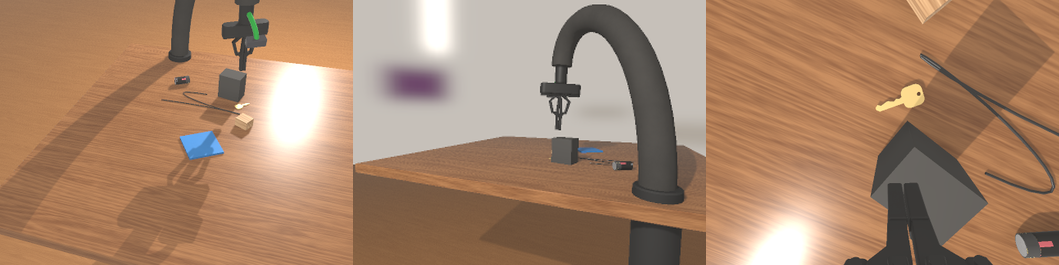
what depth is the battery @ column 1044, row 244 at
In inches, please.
~9.2 in.
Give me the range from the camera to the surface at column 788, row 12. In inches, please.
~7.9 in.
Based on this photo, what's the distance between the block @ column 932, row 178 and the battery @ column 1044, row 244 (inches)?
~7.5 in.
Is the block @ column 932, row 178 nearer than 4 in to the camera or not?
No.
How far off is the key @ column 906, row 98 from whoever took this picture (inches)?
~8.4 in.
